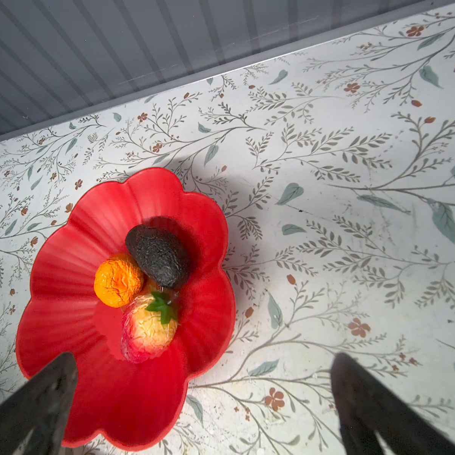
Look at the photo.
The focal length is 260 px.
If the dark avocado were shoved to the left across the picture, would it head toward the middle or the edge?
the edge
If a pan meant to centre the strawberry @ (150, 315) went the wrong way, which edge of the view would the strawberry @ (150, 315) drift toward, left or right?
left
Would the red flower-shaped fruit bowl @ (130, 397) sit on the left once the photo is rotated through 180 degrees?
no
